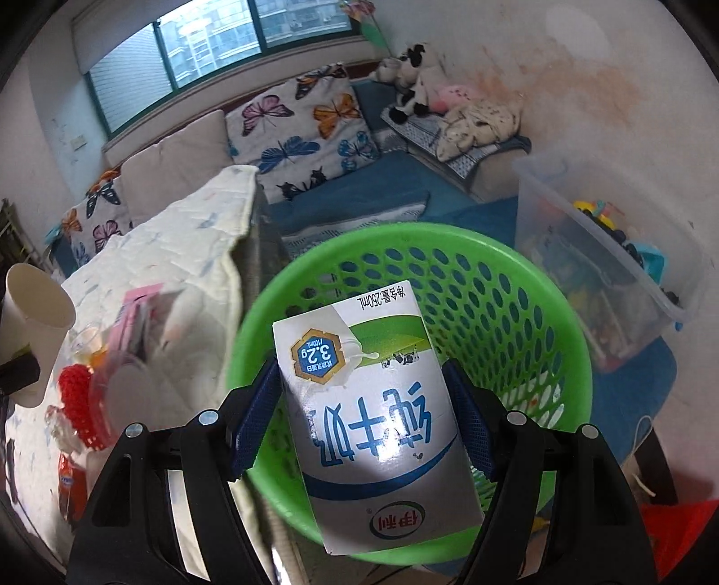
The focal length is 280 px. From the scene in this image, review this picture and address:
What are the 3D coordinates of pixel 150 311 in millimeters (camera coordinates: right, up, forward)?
(-219, -22, 226)

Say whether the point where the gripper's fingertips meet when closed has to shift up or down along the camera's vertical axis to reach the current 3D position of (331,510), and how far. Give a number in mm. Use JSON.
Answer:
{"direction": "down", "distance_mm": 46}

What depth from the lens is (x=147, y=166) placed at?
839 mm

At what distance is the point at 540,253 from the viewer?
0.47 m

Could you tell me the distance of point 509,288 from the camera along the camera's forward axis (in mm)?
233

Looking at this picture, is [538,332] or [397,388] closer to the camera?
[397,388]

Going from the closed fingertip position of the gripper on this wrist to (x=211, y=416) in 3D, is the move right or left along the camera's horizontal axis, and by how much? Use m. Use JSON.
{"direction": "left", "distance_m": 0.048}

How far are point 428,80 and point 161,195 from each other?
1183 millimetres

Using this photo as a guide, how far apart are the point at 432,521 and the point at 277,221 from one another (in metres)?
0.97

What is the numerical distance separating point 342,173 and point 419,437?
1.11m

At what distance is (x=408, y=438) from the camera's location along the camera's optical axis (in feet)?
0.29

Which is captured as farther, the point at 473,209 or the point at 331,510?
the point at 473,209

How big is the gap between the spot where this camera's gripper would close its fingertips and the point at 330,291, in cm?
14.4

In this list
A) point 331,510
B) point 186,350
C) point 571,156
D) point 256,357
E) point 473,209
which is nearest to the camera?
point 331,510

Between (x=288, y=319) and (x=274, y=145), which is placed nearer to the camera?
(x=288, y=319)

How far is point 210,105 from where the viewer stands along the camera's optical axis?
131.6 cm

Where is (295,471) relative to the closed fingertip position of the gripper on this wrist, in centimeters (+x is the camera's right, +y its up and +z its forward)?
(-4.5, -8.4, 2.3)

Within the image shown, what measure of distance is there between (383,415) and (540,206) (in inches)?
19.99

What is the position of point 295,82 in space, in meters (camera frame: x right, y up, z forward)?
(-0.264, 0.831, 0.859)

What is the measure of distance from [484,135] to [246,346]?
31.17 inches

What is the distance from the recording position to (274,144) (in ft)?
3.07

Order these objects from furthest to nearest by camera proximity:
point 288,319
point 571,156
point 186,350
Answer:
point 571,156 > point 186,350 > point 288,319

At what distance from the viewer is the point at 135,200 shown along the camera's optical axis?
34.83 inches

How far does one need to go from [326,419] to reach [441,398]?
4.3 centimetres

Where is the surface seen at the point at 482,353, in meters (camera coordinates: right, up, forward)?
(0.144, -0.074, 0.302)

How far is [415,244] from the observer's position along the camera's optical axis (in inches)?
10.33

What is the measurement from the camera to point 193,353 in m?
0.21
